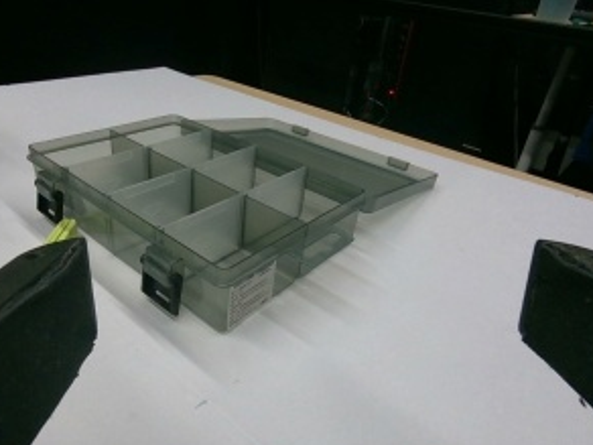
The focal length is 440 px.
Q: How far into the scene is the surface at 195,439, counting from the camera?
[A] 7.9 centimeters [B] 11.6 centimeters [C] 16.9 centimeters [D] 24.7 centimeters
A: C
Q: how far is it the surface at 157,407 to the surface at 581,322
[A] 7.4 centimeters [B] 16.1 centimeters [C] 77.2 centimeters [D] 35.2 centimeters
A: B
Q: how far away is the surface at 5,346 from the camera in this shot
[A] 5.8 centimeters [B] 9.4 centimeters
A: A
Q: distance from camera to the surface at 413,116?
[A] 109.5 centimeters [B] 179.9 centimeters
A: B
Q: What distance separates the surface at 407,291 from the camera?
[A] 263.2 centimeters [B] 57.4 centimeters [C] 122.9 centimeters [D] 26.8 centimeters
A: D
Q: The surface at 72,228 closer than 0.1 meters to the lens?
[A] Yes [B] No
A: B
